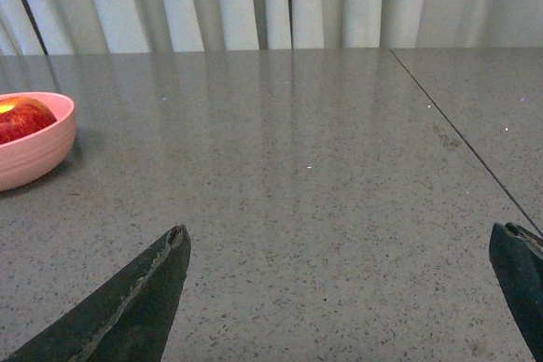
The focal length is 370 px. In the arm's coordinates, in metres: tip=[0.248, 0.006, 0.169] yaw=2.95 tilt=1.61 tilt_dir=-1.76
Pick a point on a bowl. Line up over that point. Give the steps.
Bowl: at (34, 156)
Spot straight below the gripper: below the picture
Gap right in the picture ≈ -0.227 m
Gap up in the picture ≈ 0.183 m
Picture right, in the arm's axes = (cos(yaw), sin(yaw)) = (cos(2.95), sin(2.95)) = (-0.982, 0.190)
Picture up, in the arm's axes = (-sin(yaw), cos(yaw)) = (-0.190, -0.982)
Move = gap right × picture right + gap up × picture up = -0.227 × (-0.982, 0.190) + 0.183 × (-0.190, -0.982) = (0.188, -0.223) m
Goal = tip + move = (0.248, 0.006) + (0.188, -0.223) = (0.436, -0.217) m
Length of the move = √(0.188² + (-0.223)²) = 0.292 m
Lined up already (within 0.02 m)? 0.292 ≥ 0.02, so no
